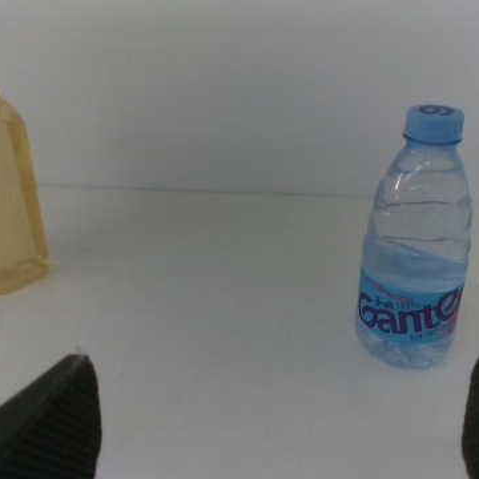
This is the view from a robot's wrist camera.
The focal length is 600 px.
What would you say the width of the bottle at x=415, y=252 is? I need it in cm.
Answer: 5.9 cm
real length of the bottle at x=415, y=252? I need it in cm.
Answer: 16.2 cm
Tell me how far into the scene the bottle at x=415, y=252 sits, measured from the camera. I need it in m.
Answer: 0.354 m
